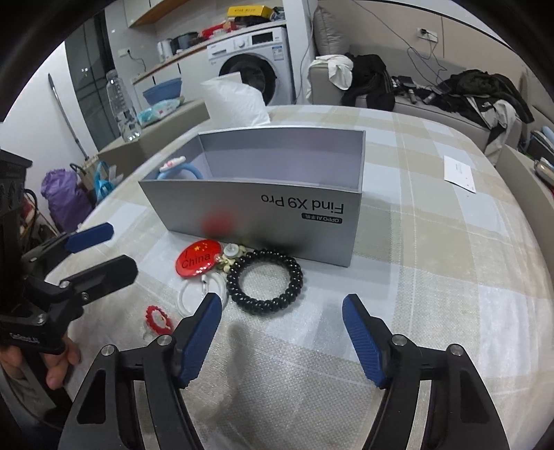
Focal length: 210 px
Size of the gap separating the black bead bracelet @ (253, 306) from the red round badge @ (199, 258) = 1.4 cm
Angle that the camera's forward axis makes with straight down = 46°
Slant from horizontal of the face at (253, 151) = 89°
